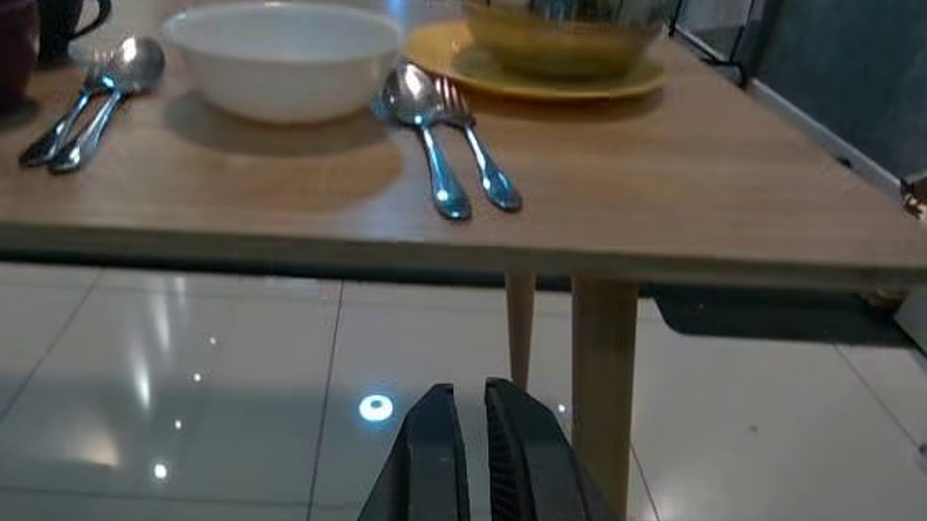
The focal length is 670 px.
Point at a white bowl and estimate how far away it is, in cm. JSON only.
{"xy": [288, 40], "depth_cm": 49.6}
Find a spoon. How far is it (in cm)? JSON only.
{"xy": [134, 68], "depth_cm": 46.3}
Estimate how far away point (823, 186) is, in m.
0.396
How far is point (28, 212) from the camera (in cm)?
32.7
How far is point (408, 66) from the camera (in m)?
0.448
